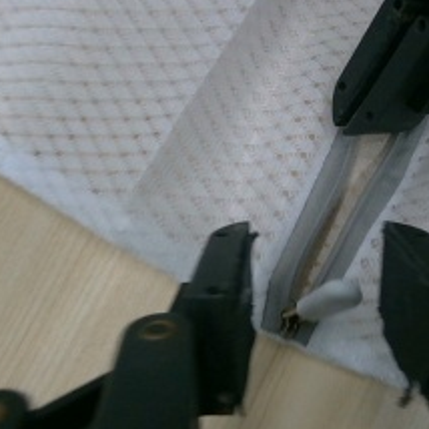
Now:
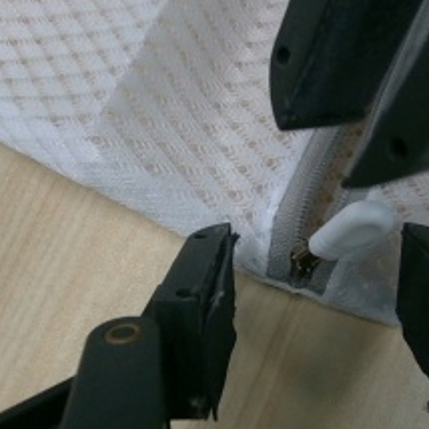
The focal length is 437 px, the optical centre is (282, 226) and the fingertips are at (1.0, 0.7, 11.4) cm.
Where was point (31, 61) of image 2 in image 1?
[77, 137]
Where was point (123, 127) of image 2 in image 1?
[151, 201]
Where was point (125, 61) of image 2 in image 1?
[155, 145]
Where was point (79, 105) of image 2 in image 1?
[115, 180]
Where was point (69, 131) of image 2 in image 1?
[106, 202]
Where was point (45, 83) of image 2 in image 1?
[88, 158]
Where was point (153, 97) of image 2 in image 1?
[176, 175]
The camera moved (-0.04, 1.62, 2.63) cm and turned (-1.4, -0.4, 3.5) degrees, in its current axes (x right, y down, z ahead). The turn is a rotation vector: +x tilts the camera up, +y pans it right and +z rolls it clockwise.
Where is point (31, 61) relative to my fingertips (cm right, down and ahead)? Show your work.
In image 1: (77, 137)
Lens distortion: small
Corrected for the turn = (77, 137) rotated by (1.4, 0.4, -3.5) degrees = (74, 139)
Shift in y = 139 - 61 = 78 px
Pixels from centre = 139 - 226 = -87 px
Depth = (focal length * move down - pixels from centre * move ahead) / shift = (437 * 1.62 - (-87) * 2.63) / 78 = (707.94 - (-228.81)) / 78 = 936.75 / 78 = 12.0 cm
Right of the camera = (x - centre x) * depth / focal length = (31 - 282) * 12.0 / 437 = -6.9 cm
Down from the camera = (y - centre y) * depth / focal length = (61 - 226) * 12.0 / 437 = -4.5 cm
From the fingertips = (right, down, depth) - fingertips = (-6.9, -4.5, 12.0) - (1.0, 0.7, 11.4) = (-7.9, -5.2, 0.6) cm
Between the fingers? no
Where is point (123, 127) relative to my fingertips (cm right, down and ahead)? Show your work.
In image 1: (151, 201)
Lens distortion: small
Corrected for the turn = (151, 201) rotated by (1.4, 0.4, -3.5) degrees = (153, 198)
Shift in y = 198 - 127 = 71 px
Pixels from centre = 198 - 226 = -28 px
Depth = (focal length * move down - pixels from centre * move ahead) / shift = (437 * 1.62 - (-28) * 2.63) / 71 = (707.94 - (-73.64)) / 71 = 781.58 / 71 = 11.0 cm
Right of the camera = (x - centre x) * depth / focal length = (123 - 282) * 11.0 / 437 = -4.0 cm
Down from the camera = (y - centre y) * depth / focal length = (127 - 226) * 11.0 / 437 = -2.5 cm
From the fingertips = (right, down, depth) - fingertips = (-4.0, -2.5, 11.0) - (1.0, 0.7, 11.4) = (-5.0, -3.2, -0.4) cm
Between the fingers? no
